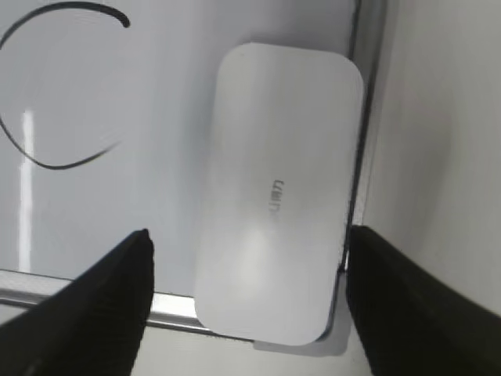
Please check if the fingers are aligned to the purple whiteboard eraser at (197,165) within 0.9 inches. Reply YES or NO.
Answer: I can't spot any purple whiteboard eraser.
